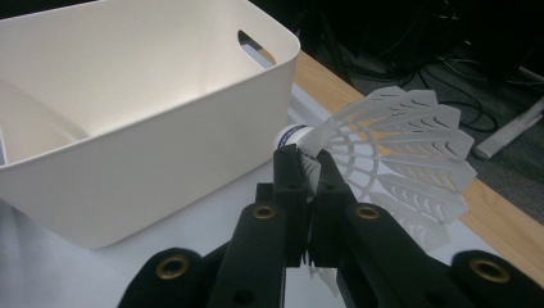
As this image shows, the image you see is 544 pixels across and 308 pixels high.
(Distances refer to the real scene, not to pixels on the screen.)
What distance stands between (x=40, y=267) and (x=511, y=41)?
185.7cm

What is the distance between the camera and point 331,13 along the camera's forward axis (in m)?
1.36

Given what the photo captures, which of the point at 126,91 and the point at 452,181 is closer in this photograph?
the point at 452,181

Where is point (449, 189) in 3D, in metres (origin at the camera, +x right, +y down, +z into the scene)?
(0.084, 0.017, 0.131)

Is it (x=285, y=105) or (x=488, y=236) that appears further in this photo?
(x=488, y=236)

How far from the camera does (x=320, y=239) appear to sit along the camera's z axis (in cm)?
8.0

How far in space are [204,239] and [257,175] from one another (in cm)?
9.5

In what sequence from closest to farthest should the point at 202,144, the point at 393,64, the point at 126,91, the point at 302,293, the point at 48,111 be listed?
the point at 202,144
the point at 302,293
the point at 48,111
the point at 126,91
the point at 393,64

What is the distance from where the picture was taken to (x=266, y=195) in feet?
0.30

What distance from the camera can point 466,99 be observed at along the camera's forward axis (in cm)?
146.3

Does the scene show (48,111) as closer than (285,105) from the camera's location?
No

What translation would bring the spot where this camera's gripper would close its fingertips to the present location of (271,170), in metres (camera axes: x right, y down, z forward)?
(-0.009, 0.014, 0.228)

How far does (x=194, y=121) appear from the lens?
210 mm

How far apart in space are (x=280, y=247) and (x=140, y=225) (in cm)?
24.8

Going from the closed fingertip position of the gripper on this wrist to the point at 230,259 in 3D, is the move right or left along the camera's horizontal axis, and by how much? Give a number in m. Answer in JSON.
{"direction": "left", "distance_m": 0.017}

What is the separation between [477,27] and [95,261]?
216.0 cm

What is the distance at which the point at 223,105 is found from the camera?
8.60 inches

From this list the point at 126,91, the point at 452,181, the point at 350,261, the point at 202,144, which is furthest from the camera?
the point at 126,91

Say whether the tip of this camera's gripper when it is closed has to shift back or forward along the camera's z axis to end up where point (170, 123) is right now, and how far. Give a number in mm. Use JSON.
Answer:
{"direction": "forward", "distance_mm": 84}

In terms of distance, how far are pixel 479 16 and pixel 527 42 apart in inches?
19.08

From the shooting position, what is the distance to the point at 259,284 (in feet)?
0.17

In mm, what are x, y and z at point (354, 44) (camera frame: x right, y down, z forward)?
(419, -550, 1398)

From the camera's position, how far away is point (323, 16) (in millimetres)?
1360

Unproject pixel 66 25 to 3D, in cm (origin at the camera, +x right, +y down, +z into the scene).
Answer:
(-20.1, -12.6, 27.2)

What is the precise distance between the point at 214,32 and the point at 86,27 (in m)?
0.14

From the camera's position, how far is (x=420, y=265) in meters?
0.05

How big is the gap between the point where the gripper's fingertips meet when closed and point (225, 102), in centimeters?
12.2
